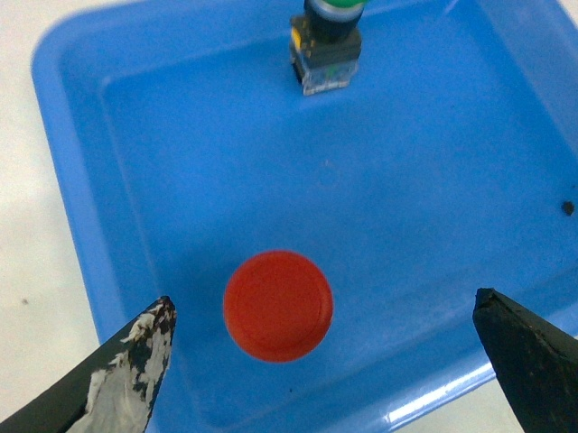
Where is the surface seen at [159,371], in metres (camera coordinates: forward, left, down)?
(0.090, 0.034, 0.036)

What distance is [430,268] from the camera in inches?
8.44

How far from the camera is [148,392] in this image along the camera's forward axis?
0.278ft

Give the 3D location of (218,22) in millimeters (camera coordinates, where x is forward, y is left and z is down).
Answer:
(224, 50, -127)

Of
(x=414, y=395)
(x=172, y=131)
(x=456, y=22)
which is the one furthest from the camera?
(x=456, y=22)

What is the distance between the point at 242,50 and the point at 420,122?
0.418 feet

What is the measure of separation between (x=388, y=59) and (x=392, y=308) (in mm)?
170

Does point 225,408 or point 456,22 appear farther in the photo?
point 456,22

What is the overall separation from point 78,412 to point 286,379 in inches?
5.53

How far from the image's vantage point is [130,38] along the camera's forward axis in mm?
212

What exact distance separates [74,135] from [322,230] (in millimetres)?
139

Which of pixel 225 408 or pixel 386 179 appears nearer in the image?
pixel 225 408

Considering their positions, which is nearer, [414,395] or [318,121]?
[414,395]

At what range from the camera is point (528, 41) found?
0.839 ft

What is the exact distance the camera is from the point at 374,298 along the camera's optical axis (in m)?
0.206

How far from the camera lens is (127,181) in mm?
207

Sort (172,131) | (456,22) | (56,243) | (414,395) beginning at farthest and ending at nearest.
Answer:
(456,22) > (172,131) > (56,243) > (414,395)

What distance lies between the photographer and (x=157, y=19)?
0.210 m

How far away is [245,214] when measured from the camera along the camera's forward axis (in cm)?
21.1

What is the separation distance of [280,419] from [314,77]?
191 millimetres

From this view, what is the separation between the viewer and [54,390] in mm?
66

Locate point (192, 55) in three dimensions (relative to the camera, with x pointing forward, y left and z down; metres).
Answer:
(0.235, 0.069, -0.111)

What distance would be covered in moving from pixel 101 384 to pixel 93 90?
0.204 meters
